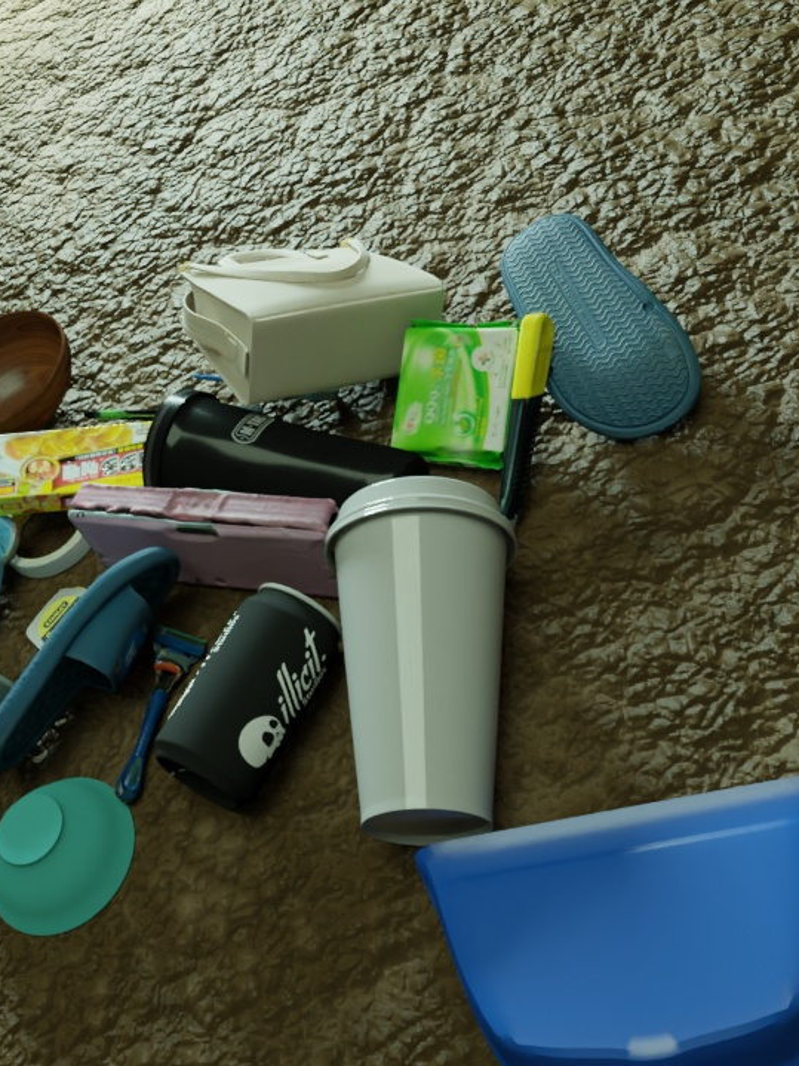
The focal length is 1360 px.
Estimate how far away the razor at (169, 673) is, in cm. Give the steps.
Opposite edges: (190, 634), (117, 796)
Actual size across the line of sight ≈ 13.3 cm
Size in the image = sqrt((190 - 117)^2 + (796 - 634)^2) = 178 px
Distance from the camera = focal length * actual size / size in the image = 1360 * 13.3 / 178 = 101.6 cm
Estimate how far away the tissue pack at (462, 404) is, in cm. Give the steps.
Opposite edges: (462, 324), (445, 464)
Actual size across the line of sight ≈ 10.8 cm
Size in the image = sqrt((462 - 445)^2 + (464 - 324)^2) = 141 px
Distance from the camera = focal length * actual size / size in the image = 1360 * 10.8 / 141 = 104.2 cm
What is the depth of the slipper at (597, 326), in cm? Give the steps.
Opposite edges: (516, 234), (670, 428)
Actual size across the line of sight ≈ 18.9 cm
Size in the image = sqrt((670 - 516)^2 + (428 - 234)^2) = 248 px
Distance from the camera = focal length * actual size / size in the image = 1360 * 18.9 / 248 = 103.6 cm
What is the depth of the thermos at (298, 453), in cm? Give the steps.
Opposite edges: (145, 441), (427, 464)
Actual size across the line of sight ≈ 22.0 cm
Size in the image = sqrt((427 - 145)^2 + (464 - 441)^2) = 283 px
Distance from the camera = focal length * actual size / size in the image = 1360 * 22.0 / 283 = 105.7 cm
